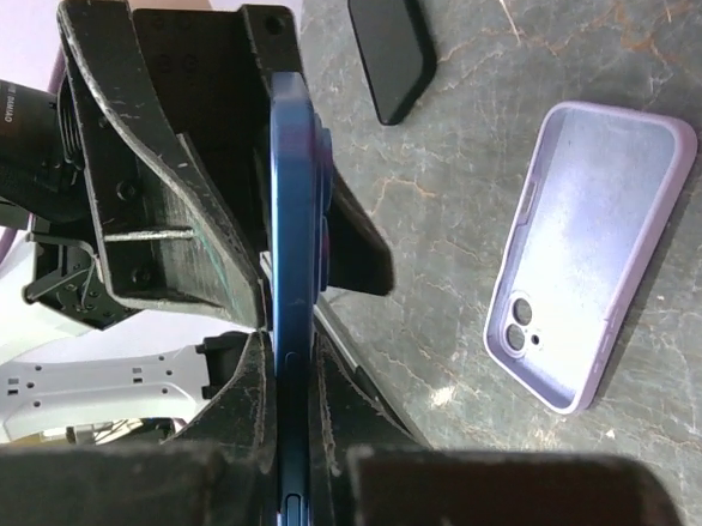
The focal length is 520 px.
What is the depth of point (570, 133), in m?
0.26
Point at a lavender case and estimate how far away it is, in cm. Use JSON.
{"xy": [612, 152], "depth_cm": 23.8}
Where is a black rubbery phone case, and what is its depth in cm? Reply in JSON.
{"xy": [407, 67], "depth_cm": 38.9}
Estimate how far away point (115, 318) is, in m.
0.33
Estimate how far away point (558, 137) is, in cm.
27.1
